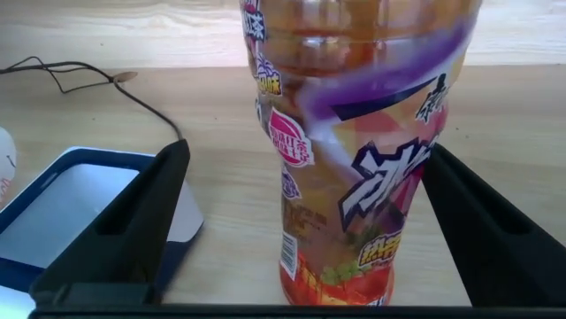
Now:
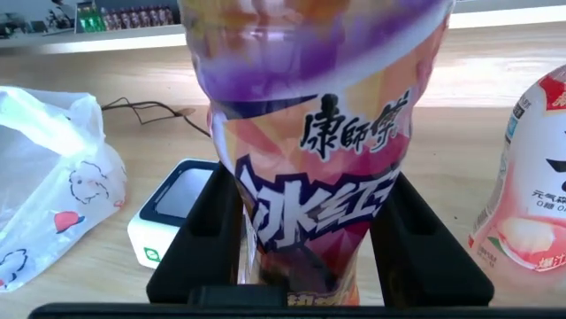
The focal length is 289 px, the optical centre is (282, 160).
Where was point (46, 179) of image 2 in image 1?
out of view
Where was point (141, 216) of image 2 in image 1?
out of view
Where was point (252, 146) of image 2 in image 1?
moved
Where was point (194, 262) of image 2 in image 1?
on the gripper
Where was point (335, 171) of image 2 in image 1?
moved
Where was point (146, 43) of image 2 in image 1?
out of view
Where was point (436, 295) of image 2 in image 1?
on the gripper
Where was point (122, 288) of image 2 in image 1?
out of view
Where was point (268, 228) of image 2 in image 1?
moved
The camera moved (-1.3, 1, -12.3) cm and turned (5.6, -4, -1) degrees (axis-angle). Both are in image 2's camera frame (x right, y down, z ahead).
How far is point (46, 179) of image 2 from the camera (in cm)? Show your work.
Same point in image 1: out of view, so can't triangulate
Depth by eye ≈ 33.5 cm
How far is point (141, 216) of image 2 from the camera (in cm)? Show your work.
Same point in image 1: out of view, so can't triangulate
Depth by eye ≈ 25.9 cm
